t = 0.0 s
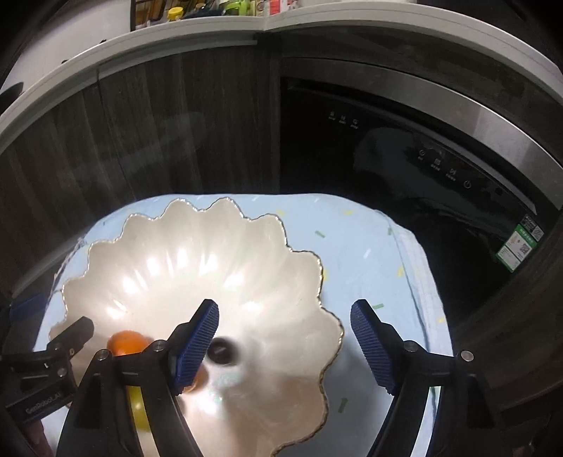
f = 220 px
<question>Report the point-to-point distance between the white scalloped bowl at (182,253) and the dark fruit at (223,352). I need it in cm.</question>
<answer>12.6 cm</answer>
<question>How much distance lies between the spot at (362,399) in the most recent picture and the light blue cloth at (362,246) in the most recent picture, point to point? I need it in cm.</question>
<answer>18.3 cm</answer>
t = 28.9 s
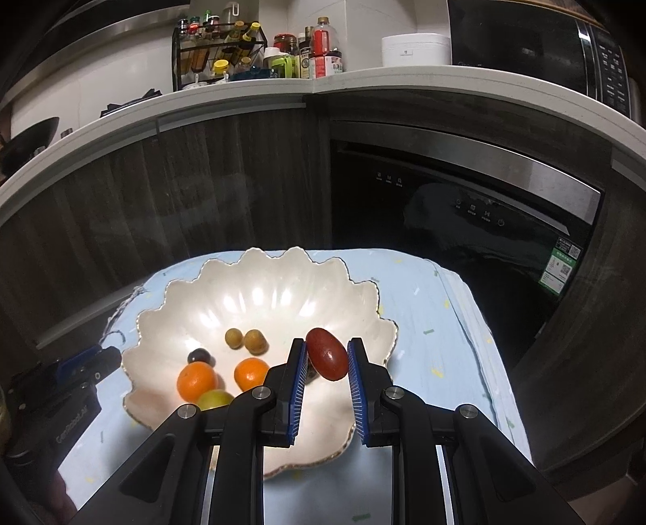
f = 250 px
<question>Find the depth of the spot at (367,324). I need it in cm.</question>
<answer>25.1 cm</answer>
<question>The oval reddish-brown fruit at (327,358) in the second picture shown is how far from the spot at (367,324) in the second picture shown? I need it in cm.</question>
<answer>14.7 cm</answer>
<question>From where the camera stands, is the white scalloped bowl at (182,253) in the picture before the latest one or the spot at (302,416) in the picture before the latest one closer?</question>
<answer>the spot at (302,416) in the picture before the latest one</answer>
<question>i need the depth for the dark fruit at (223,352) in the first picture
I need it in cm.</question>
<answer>16.8 cm</answer>
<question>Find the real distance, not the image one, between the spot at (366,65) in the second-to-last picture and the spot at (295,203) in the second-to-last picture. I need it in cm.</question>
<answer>26.5 cm</answer>
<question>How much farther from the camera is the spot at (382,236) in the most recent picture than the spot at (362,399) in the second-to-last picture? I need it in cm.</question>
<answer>42.3 cm</answer>
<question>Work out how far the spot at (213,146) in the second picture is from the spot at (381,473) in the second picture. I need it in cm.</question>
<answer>61.4 cm</answer>
